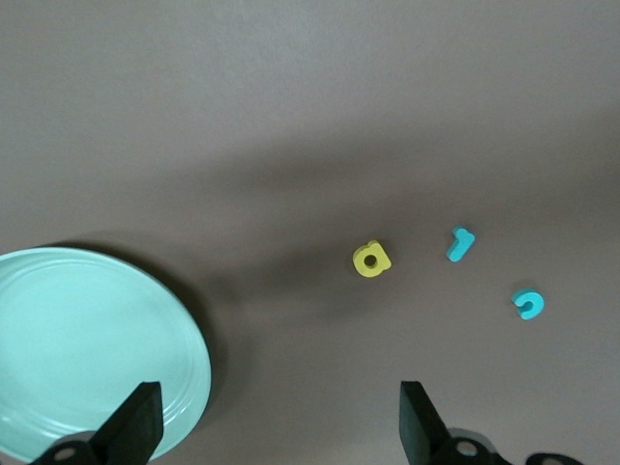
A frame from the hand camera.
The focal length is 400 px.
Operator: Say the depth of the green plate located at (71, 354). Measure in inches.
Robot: 12.3 in.
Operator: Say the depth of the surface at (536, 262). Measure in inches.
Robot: 12.7 in.
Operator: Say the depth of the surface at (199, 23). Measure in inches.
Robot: 10.0 in.
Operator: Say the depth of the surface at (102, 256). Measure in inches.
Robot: 10.6 in.
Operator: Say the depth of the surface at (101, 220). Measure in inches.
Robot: 11.4 in.
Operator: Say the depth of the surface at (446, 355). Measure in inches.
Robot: 13.5 in.
